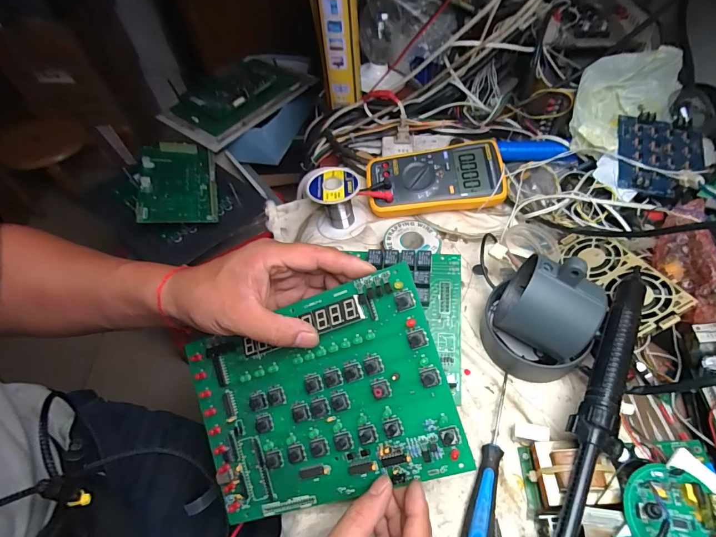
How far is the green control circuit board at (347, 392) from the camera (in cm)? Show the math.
Endpoints: (209, 445), (442, 367)
Real size ~ 19.7 cm
Size in the image = sqrt((442 - 209)**2 + (445 - 367)**2) = 246 px
Focal length ~ 370 px
Distance = focal length * real size / size in the image = 370 * 19.7 / 246 = 29.6 cm
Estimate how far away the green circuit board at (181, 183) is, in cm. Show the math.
Endpoints: (136, 194), (217, 194)
Real size ~ 14.6 cm
Size in the image = 217 - 136 = 81 px
Distance = focal length * real size / size in the image = 370 * 14.6 / 81 = 66.7 cm
